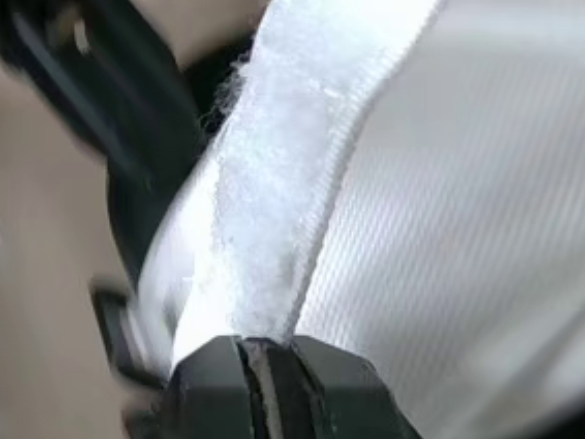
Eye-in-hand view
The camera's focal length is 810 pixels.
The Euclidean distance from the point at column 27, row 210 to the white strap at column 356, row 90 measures 200 mm.
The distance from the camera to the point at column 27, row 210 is 265 mm.
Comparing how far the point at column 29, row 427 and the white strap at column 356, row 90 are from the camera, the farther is the point at column 29, row 427.
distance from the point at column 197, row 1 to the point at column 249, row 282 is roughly 184 mm
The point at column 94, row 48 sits 176 mm from the camera.
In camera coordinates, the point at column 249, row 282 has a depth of 93 mm.
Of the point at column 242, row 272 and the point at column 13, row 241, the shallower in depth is the point at column 242, row 272.
